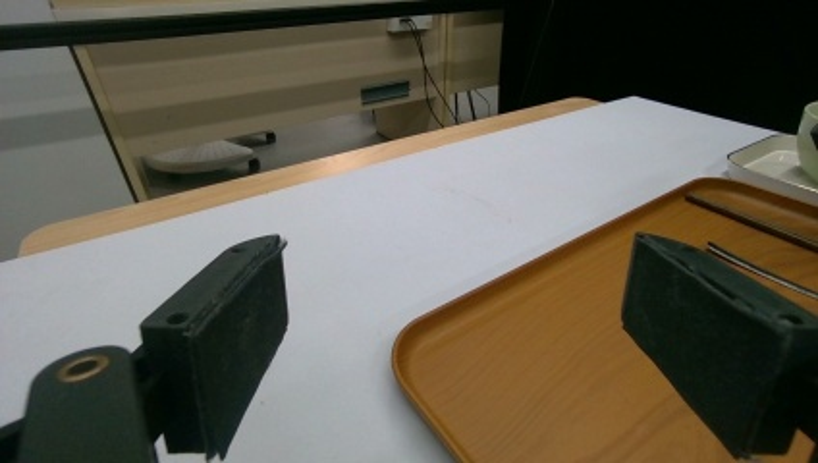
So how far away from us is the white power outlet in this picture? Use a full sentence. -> The white power outlet is at a depth of 1464 millimeters.
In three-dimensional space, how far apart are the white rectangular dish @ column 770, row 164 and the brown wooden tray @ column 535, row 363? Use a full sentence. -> As the crow flies, the white rectangular dish @ column 770, row 164 to the brown wooden tray @ column 535, row 363 is 394 millimeters.
